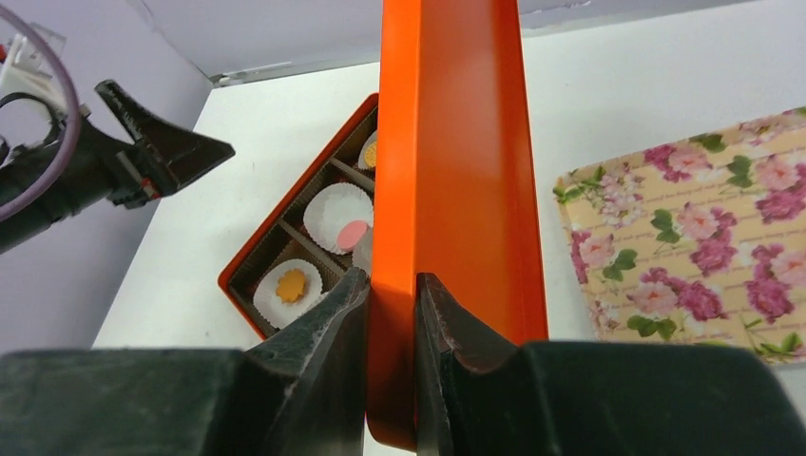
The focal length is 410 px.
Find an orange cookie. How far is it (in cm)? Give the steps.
Pixel: (289, 290)
Endpoints: (280, 298), (304, 274)
Span in pixels = sqrt((304 - 280)^2 + (298 - 274)^2) = 34 px
Real span ≈ 4.1 cm
Depth = focal length * real span / span in pixels = 410 * 4.1 / 34 = 49.4 cm
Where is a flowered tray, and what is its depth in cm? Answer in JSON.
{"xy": [683, 213], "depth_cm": 38.5}
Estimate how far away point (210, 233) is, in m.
0.637
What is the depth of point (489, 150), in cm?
21.7
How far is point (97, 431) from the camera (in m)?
0.029
